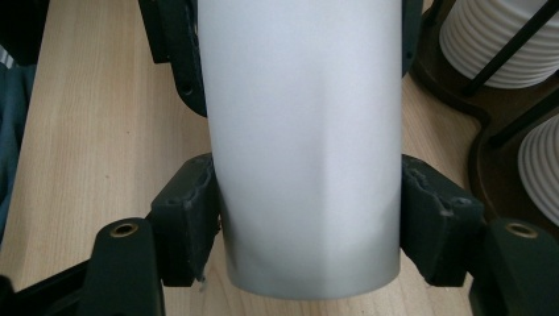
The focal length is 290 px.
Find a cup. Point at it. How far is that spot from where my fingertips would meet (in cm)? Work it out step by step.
Where the fingertips would meet: at (301, 179), depth: about 11.2 cm
Cup: at (306, 144), depth: about 6.9 cm
Forward = object depth - fingertip depth = 6.9 - 11.2 = -4.3 cm
Right of the fingertips: about -0.2 cm
Down from the fingertips: about -1.2 cm
Straight-line distance = sqrt(forward^2 + right^2 + down^2) = sqrt((-4.3)^2 + (-0.2)^2 + (-1.2)^2) = 4.5 cm
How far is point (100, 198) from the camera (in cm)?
18.2
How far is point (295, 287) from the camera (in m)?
0.074
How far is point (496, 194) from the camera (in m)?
0.158
